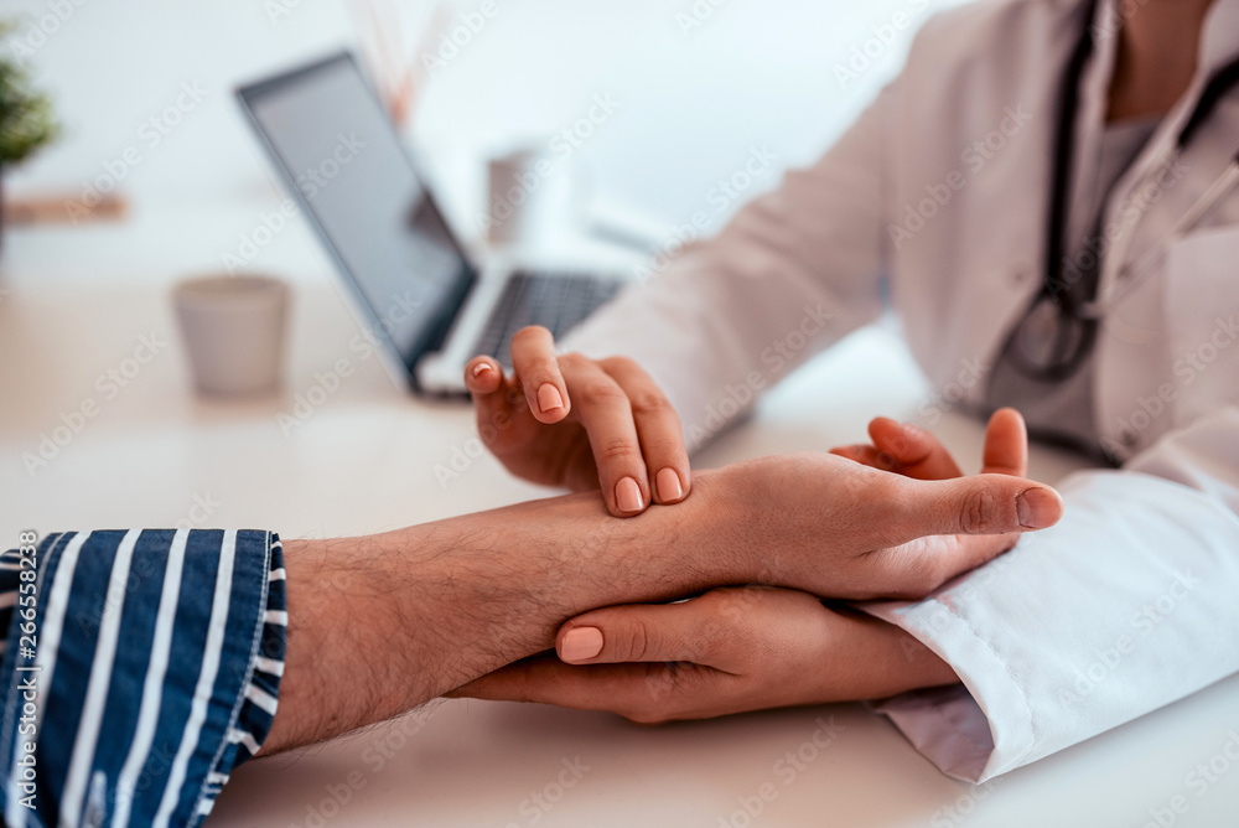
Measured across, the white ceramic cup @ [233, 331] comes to 8.5 cm.
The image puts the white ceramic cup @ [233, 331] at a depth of 92.3 cm.
